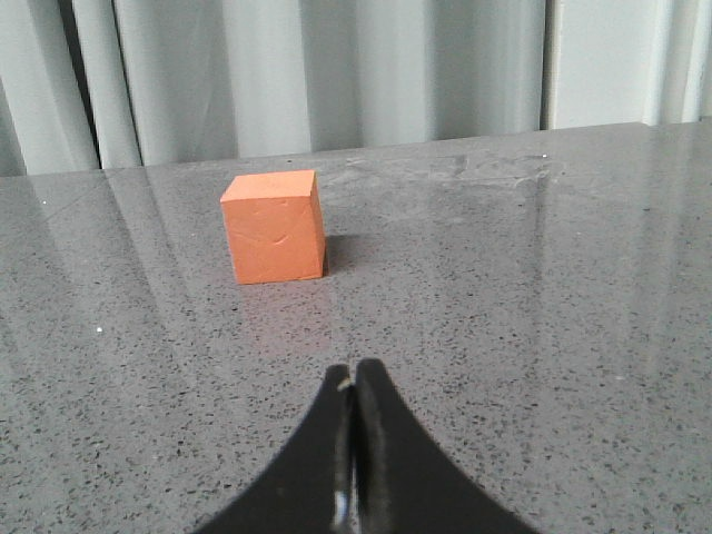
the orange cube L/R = left
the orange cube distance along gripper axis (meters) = 0.25
